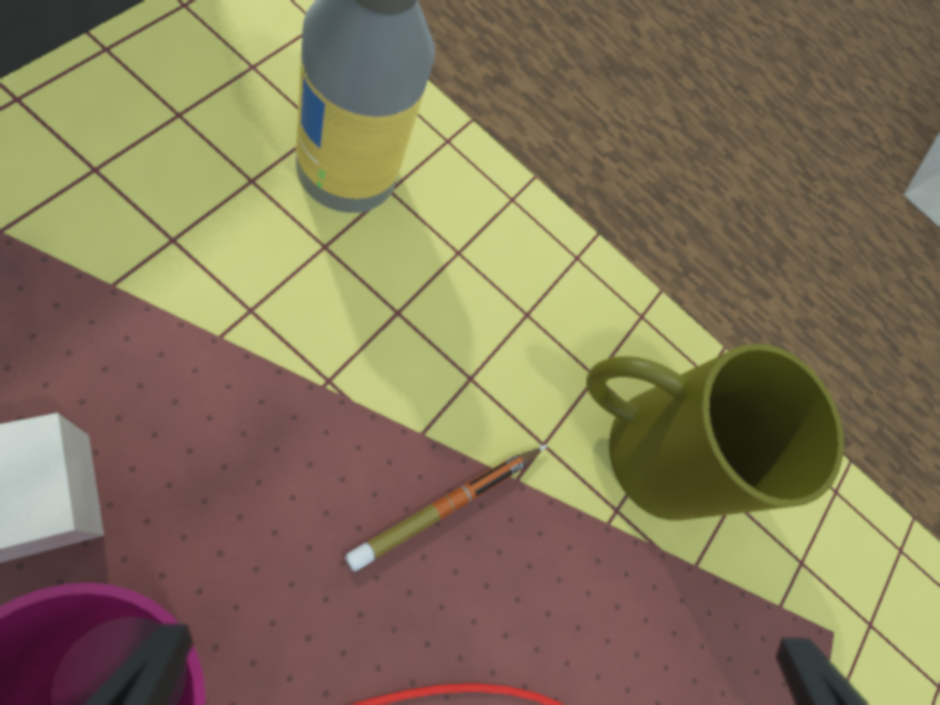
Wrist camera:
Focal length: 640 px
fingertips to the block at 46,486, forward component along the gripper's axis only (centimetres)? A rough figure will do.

Roughly 11 centimetres.

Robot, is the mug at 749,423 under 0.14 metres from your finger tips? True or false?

False

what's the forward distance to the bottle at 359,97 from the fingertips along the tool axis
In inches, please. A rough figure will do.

Approx. 8 inches.

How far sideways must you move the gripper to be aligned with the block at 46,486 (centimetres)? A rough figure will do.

16 centimetres to the left or so.

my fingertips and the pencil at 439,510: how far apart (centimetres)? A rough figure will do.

About 20 centimetres from the pencil at 439,510.

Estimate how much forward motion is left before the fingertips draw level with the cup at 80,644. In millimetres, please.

Looks like 93 millimetres.

